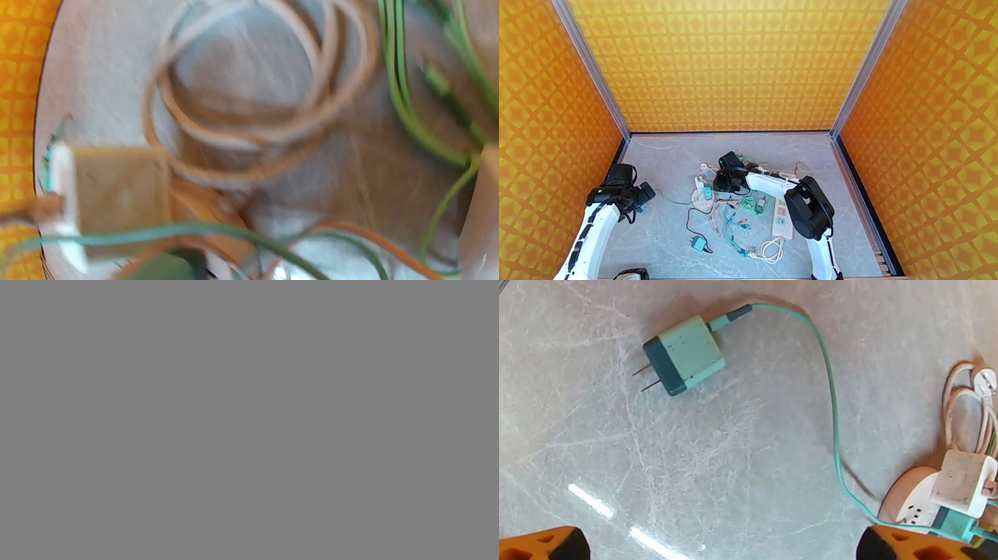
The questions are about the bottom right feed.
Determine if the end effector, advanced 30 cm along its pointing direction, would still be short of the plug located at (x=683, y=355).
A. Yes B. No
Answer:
B
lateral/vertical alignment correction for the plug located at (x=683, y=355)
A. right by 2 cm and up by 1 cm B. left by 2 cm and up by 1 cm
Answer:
B
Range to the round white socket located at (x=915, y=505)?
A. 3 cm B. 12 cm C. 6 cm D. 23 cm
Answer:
D
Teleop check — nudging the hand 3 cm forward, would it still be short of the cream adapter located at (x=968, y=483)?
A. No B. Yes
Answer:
B
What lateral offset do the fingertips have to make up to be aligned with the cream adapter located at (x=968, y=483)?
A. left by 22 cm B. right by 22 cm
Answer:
B
